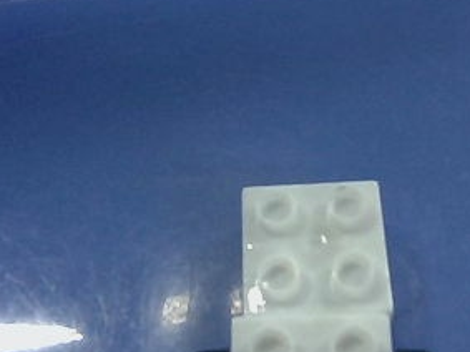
I'd like to know the width of the block at (313, 238). Use inches.
=> Around 1.2 inches
Along the viewing direction, how far away is the block at (313, 238), in inches?
=> Around 6.7 inches
